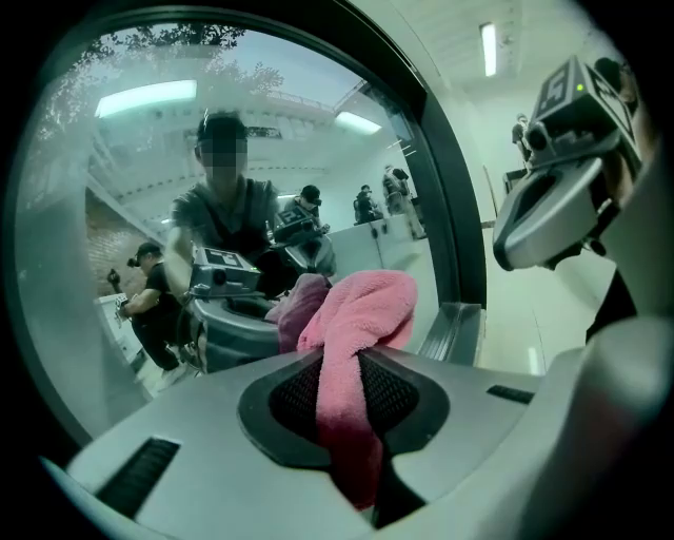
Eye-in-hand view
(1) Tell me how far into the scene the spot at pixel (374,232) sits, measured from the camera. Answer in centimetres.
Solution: About 136.6 cm.
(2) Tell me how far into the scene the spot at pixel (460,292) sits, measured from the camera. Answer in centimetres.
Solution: About 47.8 cm.
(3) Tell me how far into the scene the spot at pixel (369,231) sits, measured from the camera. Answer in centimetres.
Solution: About 131.3 cm.
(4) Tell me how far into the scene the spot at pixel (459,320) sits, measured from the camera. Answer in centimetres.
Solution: About 41.6 cm.
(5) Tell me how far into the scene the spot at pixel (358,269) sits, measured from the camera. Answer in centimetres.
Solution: About 118.2 cm.
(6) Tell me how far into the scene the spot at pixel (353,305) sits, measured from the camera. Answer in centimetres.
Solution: About 10.6 cm.
